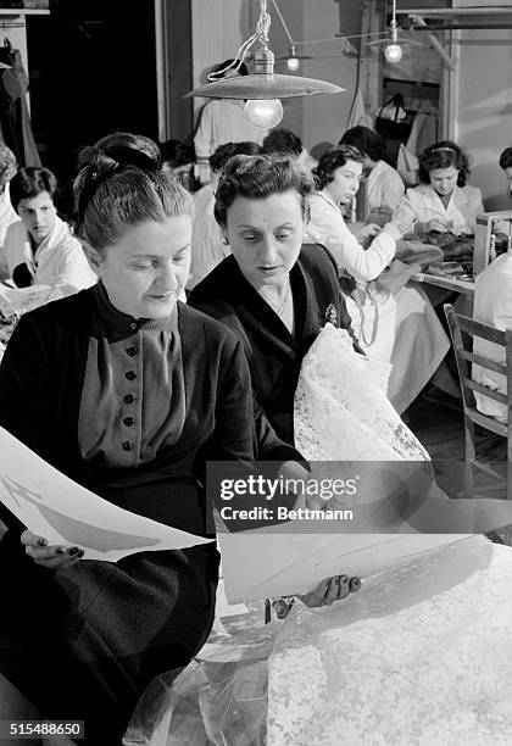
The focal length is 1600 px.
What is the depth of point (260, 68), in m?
3.51
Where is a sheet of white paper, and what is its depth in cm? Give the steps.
Pixel: (311, 558)
Edge pixels: (226, 571), (462, 536)
Span in the image = √((462 - 226)² + (571 - 536)²) = 239 px
Physical span ≈ 31.6 cm
Distance = focal length × physical span / span in the image = 1600 × 31.6 / 239 = 211.5 cm
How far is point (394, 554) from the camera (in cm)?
213.0
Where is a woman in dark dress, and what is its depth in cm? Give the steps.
Pixel: (271, 277)
Edge pixels: (259, 157), (290, 443)
Span in the image = √((290 - 259)² + (443 - 157)²) = 288 px
Physical span ≈ 49.7 cm
Distance = focal length × physical span / span in the image = 1600 × 49.7 / 288 = 276.1 cm
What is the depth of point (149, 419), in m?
2.38
